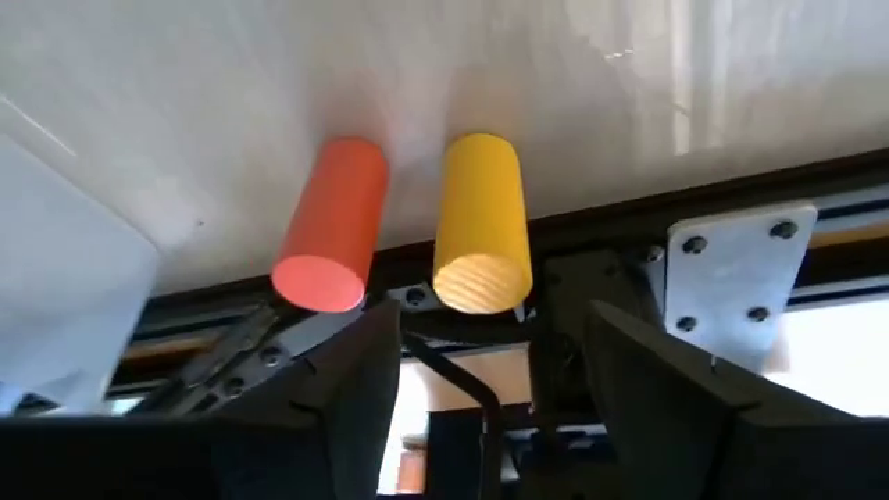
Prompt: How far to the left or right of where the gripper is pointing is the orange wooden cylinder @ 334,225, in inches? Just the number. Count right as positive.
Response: -1.8

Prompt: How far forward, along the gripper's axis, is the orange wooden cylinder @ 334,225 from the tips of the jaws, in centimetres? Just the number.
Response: 4.1

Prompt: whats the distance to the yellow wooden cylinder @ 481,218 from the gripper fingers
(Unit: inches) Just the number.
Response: 1.5

